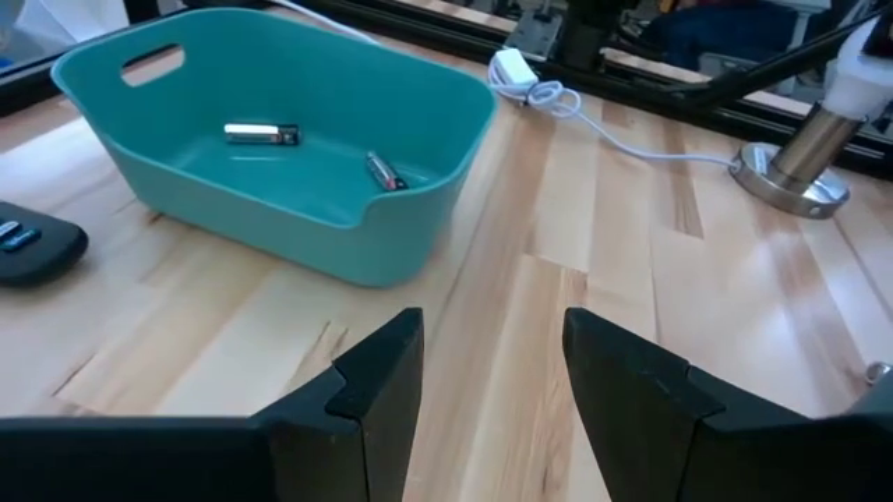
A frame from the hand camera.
> How far is the black remote near x=42, y=241 beyond where the jaws currently end, along the gripper axis?
(1) 10.3 cm (2) 5.8 cm
(1)
> What's the forward offset of the teal bin near x=274, y=78 from the fingertips along the tool axis?
(1) 23.4 cm (2) 11.6 cm (3) 5.7 cm (4) 2.8 cm
(1)
> Where is the teal bin near x=274, y=78 left-right relative to the gripper fingers, and how far?
(1) right 13.2 cm (2) left 13.2 cm
(2)
> To center the black-and-copper battery near x=243, y=133 on the gripper's axis, what sideways and vertical motion is required?
(1) left 15.6 cm / up 2.9 cm (2) left 15.6 cm / down 2.9 cm (3) right 15.6 cm / down 2.9 cm (4) right 15.6 cm / up 2.9 cm
(1)
> need to line the fingers up with the black remote near x=42, y=241, which way, left or right?
(1) left (2) right
(1)
> Based on the hand-eye camera, up or down to aim at the teal bin near x=274, y=78?
(1) up (2) down
(1)
